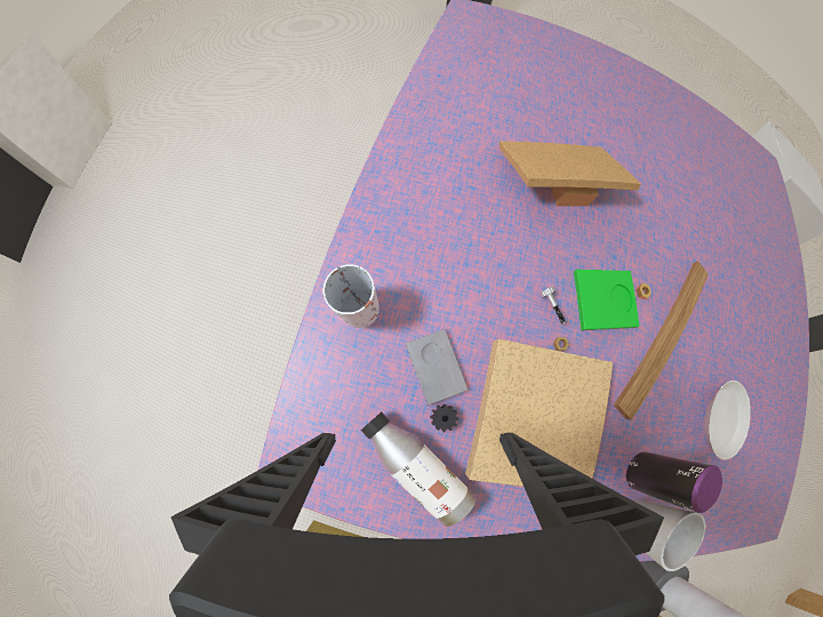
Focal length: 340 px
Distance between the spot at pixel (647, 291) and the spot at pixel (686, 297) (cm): 7.8 centimeters
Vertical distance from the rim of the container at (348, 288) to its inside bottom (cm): 7.9 centimeters
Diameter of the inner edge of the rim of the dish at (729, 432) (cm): 12.1 centimeters
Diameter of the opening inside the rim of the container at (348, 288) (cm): 4.5 centimeters
